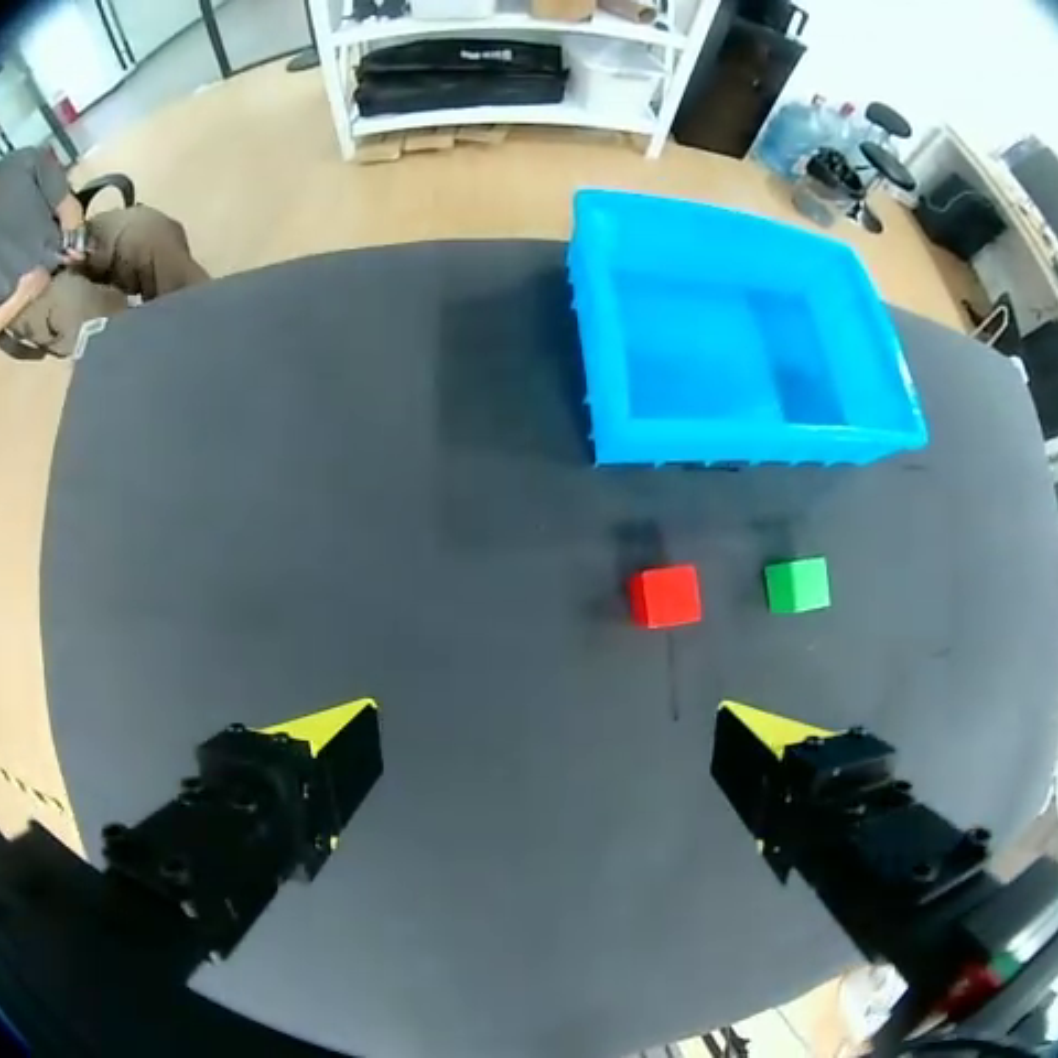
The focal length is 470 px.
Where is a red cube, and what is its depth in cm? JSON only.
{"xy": [664, 598], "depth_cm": 23.1}
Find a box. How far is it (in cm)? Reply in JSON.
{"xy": [737, 331], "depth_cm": 29.1}
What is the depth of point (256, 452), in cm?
24.3
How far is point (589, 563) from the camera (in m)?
0.26
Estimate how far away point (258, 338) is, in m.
0.25
